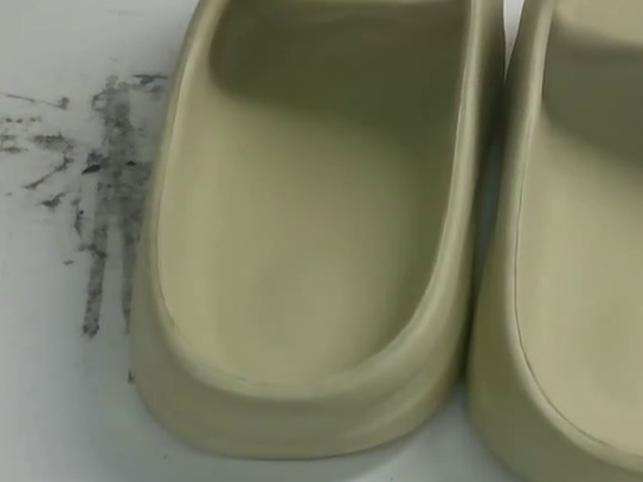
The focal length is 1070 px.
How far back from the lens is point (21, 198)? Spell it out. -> three hundred fifty-three millimetres
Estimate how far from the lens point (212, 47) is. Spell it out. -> three hundred twenty-six millimetres
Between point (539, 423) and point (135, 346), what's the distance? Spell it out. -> one hundred six millimetres
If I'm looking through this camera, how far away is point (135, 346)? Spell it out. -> two hundred seventy-nine millimetres
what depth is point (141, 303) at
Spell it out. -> two hundred seventy-seven millimetres
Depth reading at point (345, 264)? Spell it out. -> two hundred ninety-five millimetres
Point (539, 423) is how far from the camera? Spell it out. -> two hundred forty-one millimetres
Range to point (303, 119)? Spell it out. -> three hundred thirty-six millimetres
